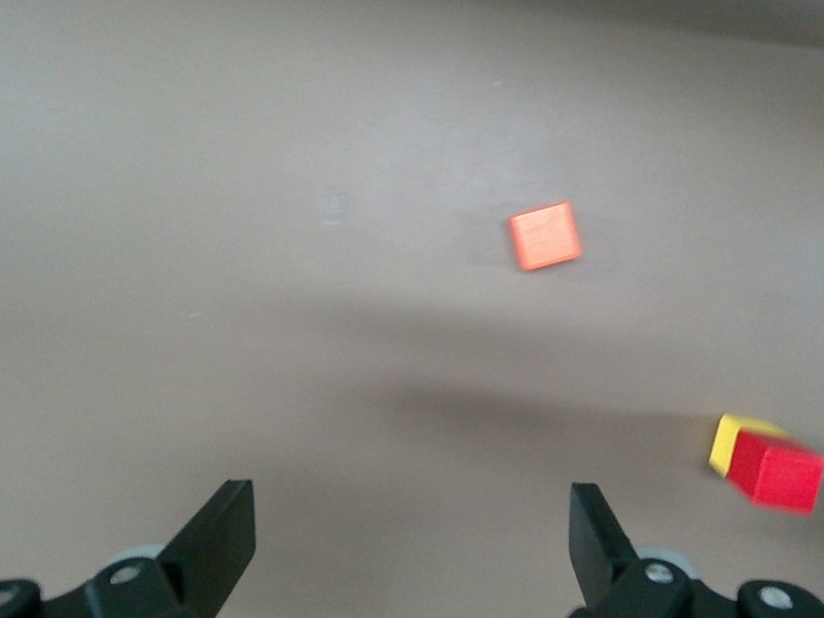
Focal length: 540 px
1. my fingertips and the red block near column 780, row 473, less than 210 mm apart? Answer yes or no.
no
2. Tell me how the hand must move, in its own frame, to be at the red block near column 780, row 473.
right 27.9 cm, then down 10.8 cm, then forward 25.9 cm
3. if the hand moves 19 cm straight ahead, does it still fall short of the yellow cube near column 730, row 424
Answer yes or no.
yes
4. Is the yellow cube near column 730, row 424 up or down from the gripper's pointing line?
down
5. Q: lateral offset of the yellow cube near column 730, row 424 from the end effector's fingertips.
right 27.5 cm
